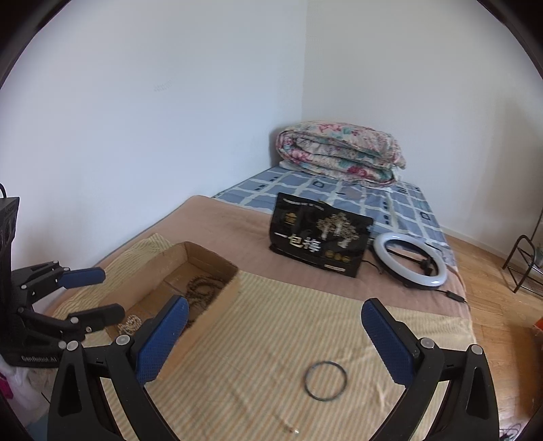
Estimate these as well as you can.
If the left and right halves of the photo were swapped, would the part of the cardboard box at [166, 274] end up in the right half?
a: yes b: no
a: yes
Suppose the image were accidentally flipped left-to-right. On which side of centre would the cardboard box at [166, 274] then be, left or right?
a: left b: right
b: right
